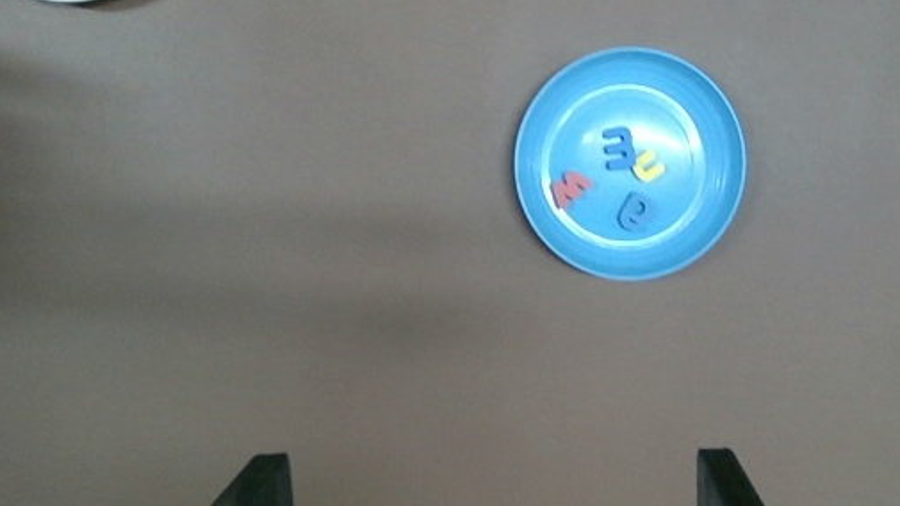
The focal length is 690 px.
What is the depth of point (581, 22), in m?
0.601
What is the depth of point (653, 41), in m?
0.602
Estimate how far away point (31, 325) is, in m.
0.615
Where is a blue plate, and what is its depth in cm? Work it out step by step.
Position in the image: (631, 161)
Edges: (515, 163), (745, 163)
Size in pixels = 745 - 515 = 230 px
Real size ~ 19.6 cm
Depth = focal length * real size / size in pixels = 690 * 19.6 / 230 = 58.8 cm
